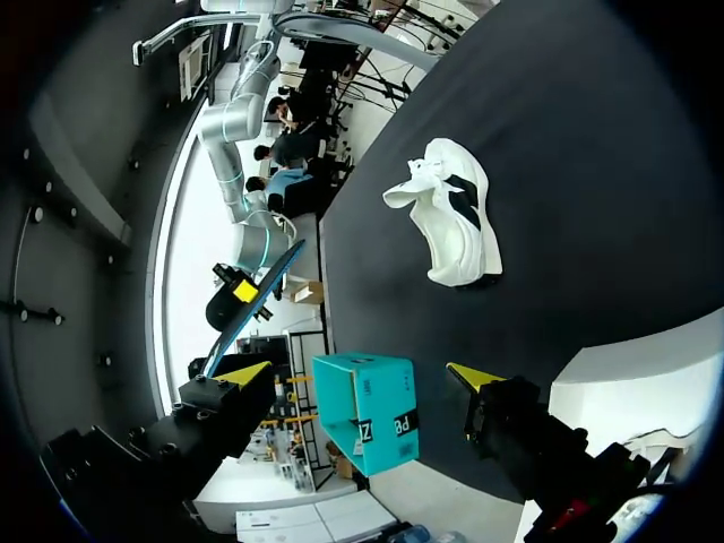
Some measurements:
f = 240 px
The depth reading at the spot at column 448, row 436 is 41.2 centimeters.
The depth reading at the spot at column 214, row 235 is 299.5 centimeters.
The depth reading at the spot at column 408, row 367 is 54.1 centimeters.
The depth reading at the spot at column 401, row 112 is 56.1 centimeters.
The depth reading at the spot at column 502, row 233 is 33.1 centimeters.
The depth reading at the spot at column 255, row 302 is 28.6 centimeters.
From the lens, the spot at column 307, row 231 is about 362.6 centimeters away.
